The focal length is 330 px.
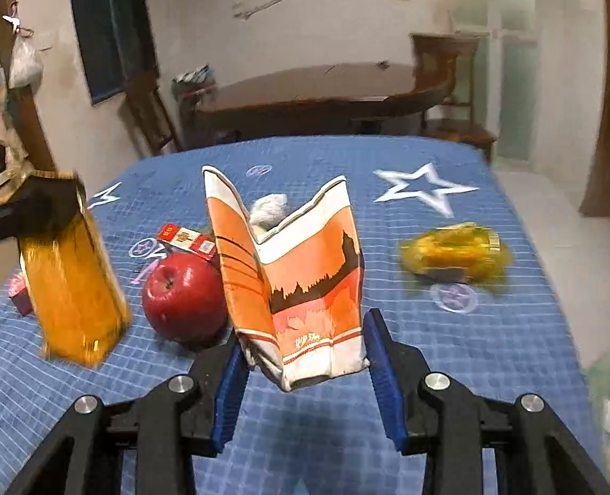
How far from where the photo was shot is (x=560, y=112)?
1.540m

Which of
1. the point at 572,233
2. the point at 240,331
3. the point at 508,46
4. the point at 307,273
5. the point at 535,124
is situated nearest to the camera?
the point at 240,331

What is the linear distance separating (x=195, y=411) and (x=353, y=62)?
6.923ft

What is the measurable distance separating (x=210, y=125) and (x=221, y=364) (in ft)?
3.749

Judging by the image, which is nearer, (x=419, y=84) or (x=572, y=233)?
(x=419, y=84)

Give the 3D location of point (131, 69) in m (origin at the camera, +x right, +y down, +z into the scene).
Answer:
(-1.101, -1.120, 1.634)

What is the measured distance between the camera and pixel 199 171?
59.2cm

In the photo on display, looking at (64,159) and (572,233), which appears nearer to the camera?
(64,159)

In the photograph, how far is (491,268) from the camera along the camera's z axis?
274 mm

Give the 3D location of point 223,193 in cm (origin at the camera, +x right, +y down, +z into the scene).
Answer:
(-3.0, -2.0, 11.6)

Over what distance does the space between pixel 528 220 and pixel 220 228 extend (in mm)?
1815

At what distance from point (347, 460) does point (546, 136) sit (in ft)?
7.935

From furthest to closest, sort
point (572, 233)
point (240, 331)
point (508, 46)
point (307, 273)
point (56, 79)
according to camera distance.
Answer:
point (508, 46)
point (572, 233)
point (56, 79)
point (307, 273)
point (240, 331)

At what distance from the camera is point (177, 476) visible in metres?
0.045

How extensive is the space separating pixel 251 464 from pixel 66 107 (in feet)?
5.393

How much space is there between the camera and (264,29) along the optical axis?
1755 millimetres

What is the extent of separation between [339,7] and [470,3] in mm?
837

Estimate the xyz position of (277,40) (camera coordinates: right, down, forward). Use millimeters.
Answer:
(-181, -1324, 1786)

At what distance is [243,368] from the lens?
9.4cm

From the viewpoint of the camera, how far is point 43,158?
106.6 cm

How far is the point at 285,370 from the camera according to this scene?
3.86 inches

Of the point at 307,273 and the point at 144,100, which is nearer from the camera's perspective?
the point at 307,273

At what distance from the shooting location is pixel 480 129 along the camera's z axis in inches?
61.25
